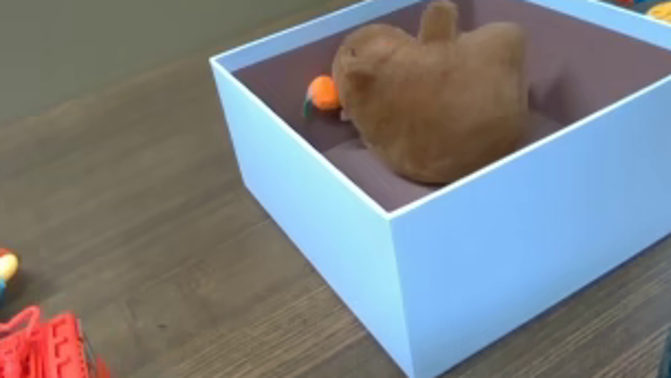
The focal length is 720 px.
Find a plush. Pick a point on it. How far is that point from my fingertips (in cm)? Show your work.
Where the fingertips would meet: pixel (316, 345), depth ≈ 9.5 cm
Plush: pixel (432, 89), depth ≈ 39.1 cm
Ahead = object depth - fingertip depth = 39.1 - 9.5 = 29.6 cm
Right of the fingertips ≈ 6.0 cm
Down from the fingertips ≈ -3.6 cm
Total distance = √(ahead² + right² + down²) = √(29.6² + 6.0² + (-3.6)²) = 30.4 cm
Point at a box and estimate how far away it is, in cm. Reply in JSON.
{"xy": [449, 258], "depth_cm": 27.3}
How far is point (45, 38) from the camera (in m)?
0.588
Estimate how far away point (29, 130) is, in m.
0.573
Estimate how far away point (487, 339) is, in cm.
30.5
